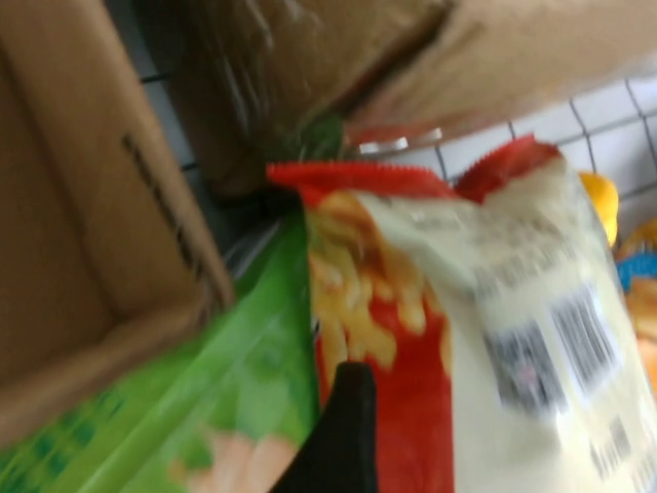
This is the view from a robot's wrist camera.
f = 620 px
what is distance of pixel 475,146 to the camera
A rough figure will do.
35 cm
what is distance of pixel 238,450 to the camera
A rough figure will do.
20 cm
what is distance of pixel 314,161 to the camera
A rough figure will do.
19 cm
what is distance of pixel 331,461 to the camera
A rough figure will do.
8 cm
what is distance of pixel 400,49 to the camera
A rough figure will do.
13 cm
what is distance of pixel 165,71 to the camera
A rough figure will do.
27 cm
